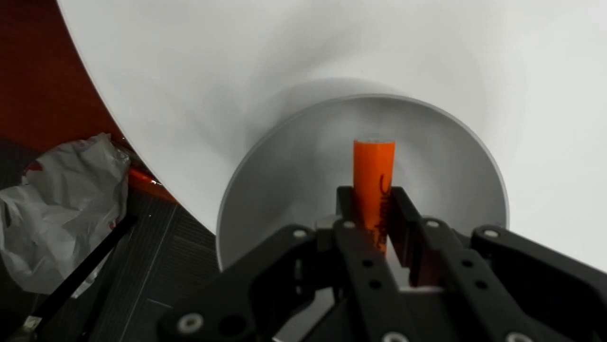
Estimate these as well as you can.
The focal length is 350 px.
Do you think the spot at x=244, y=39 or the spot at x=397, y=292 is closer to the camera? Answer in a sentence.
I'd say the spot at x=397, y=292.
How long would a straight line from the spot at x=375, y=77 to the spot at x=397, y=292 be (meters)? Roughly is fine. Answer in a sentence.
It comes to 0.19 m.
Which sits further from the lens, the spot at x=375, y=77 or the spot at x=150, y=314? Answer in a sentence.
I'd go with the spot at x=150, y=314.
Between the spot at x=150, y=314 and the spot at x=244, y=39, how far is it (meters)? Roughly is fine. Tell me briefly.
1.20 m
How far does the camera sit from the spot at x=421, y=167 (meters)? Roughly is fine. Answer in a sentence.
I'd say 0.25 m.
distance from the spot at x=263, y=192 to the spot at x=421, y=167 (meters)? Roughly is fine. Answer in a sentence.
I get 0.12 m.
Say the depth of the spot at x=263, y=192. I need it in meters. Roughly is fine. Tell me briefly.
0.22 m from the camera.
